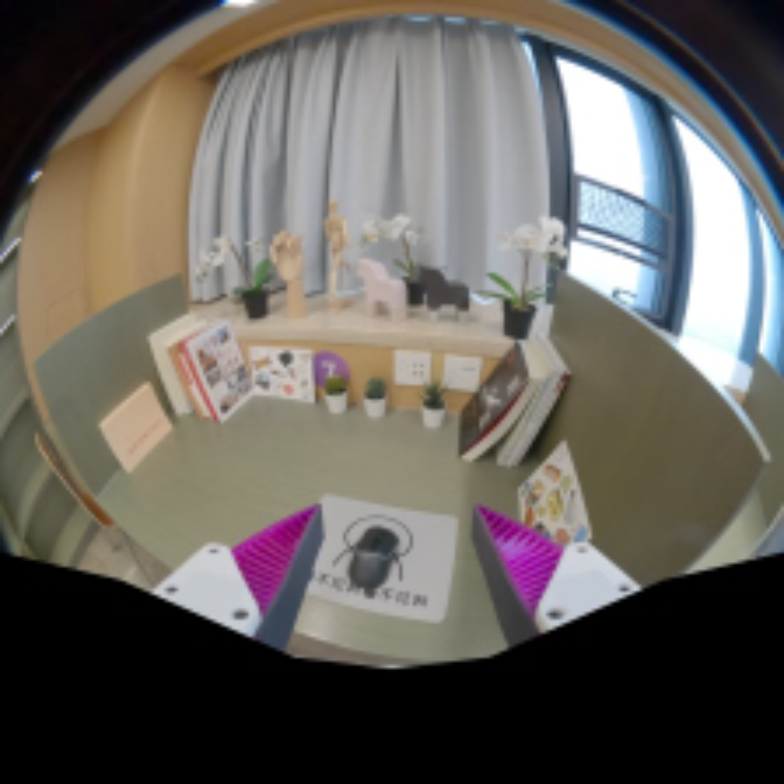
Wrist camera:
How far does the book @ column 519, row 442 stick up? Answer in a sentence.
As it sits, the book @ column 519, row 442 is 23.1cm tall.
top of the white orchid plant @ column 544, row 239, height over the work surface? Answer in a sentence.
The top of the white orchid plant @ column 544, row 239 is 47.6cm above the work surface.
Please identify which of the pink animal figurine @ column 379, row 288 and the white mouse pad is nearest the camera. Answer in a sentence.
The pink animal figurine @ column 379, row 288 and the white mouse pad differ in depth, and the closer of them is the white mouse pad.
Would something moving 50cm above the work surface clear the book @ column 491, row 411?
Yes
